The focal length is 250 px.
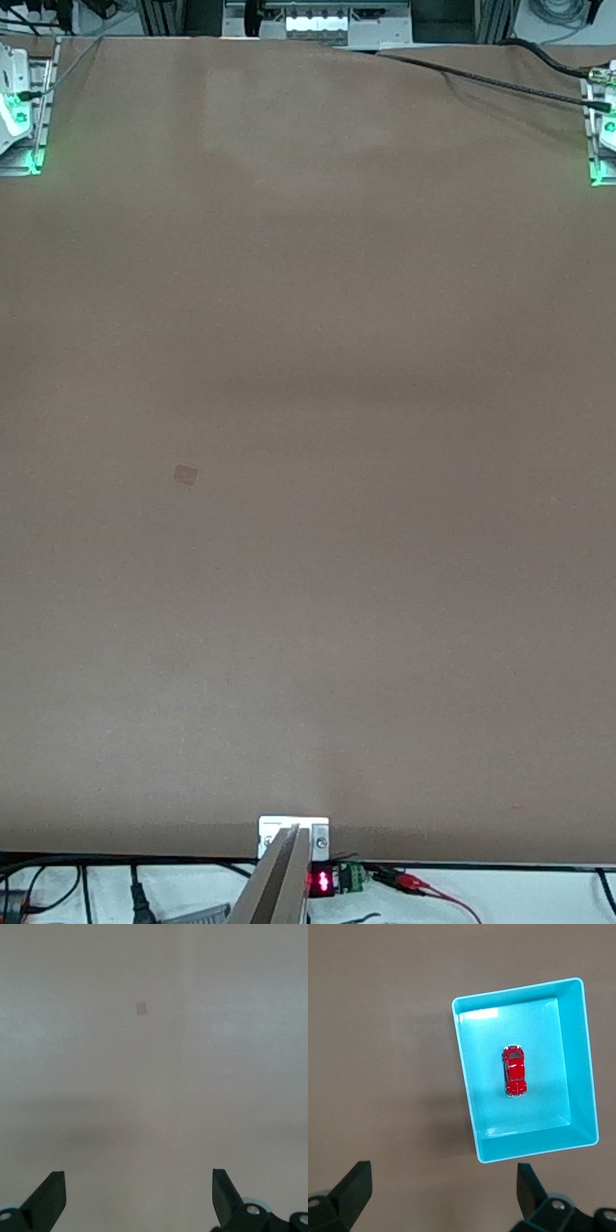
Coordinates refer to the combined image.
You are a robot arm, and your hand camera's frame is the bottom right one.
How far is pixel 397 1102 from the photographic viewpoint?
56.7cm

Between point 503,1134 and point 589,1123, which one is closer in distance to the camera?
point 589,1123

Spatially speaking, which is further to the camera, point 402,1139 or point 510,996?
point 402,1139

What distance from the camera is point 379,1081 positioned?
0.561 metres

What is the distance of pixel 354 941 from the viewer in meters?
0.524

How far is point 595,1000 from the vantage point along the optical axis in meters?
0.541

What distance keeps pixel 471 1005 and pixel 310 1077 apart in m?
0.395

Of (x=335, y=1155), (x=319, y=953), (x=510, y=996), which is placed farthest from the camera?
(x=335, y=1155)

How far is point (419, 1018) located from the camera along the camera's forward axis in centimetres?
54.4

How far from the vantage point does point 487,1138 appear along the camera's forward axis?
57.8 cm

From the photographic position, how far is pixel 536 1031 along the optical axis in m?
0.549

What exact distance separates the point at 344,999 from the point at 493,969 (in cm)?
33.1

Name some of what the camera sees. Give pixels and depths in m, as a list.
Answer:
- blue box (583, 1072): 0.492 m

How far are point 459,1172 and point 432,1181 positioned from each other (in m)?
0.070

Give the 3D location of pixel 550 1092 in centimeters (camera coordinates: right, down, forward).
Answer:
(20.2, 3.3, 56.6)

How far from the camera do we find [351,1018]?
21.40 inches

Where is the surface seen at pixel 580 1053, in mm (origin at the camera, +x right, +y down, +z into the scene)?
(235, -48, 490)

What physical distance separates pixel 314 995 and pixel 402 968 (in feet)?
0.655
